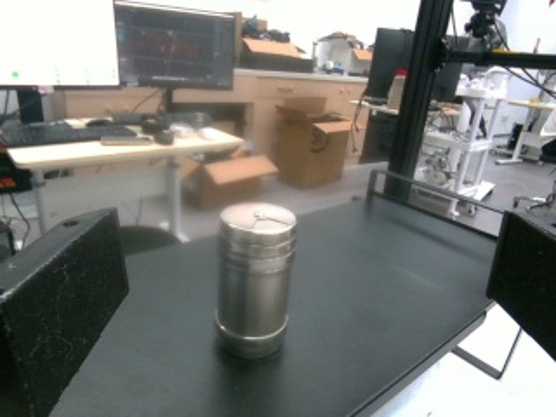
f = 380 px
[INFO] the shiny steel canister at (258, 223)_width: 3.6 centimetres
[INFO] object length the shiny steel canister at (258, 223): 8.4 centimetres
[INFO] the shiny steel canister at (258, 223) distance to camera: 18.8 centimetres
